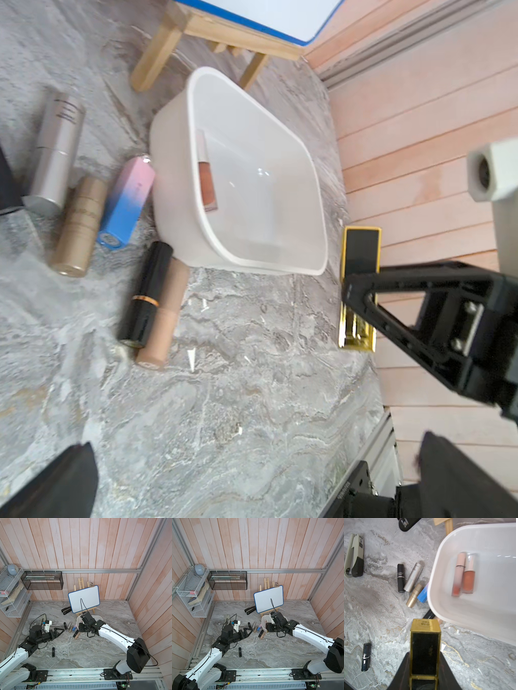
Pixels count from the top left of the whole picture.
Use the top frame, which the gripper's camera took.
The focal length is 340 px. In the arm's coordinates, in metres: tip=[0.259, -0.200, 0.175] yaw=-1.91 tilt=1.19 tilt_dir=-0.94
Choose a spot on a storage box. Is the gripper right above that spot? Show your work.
Storage box: at (177, 210)
Where the gripper would land: (8, 436)
Gap right in the picture: about 0.063 m
Gap up in the picture: about 0.144 m
Picture right, in the arm's axes = (cos(yaw), sin(yaw)) = (cos(-1.91), sin(-1.91)) = (-0.333, -0.943)
Picture up, in the arm's axes = (-sin(yaw), cos(yaw)) = (0.943, -0.333)
Move = gap right * picture right + gap up * picture up = 0.063 * (-0.333, -0.943) + 0.144 * (0.943, -0.333) = (0.115, -0.107) m
Goal = tip + move = (0.259, -0.200) + (0.115, -0.107) = (0.374, -0.307) m
Length of the move = sqrt(0.115^2 + (-0.107)^2) = 0.157 m
Lined up (within 0.02 m)? 0.157 >= 0.02, so no
